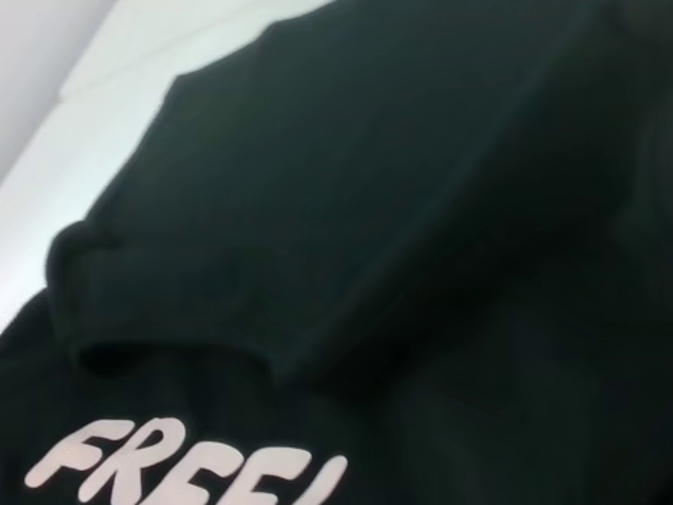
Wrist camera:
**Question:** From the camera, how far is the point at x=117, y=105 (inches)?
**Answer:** About 31.6 in.

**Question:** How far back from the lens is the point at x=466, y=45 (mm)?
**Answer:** Roughly 427 mm.

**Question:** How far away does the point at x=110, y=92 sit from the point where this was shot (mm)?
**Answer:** The depth is 844 mm.

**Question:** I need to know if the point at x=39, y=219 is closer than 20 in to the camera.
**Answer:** No.

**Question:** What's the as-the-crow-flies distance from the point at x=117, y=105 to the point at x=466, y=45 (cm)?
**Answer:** The distance is about 46.0 cm.

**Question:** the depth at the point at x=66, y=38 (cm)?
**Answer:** 103.6 cm.

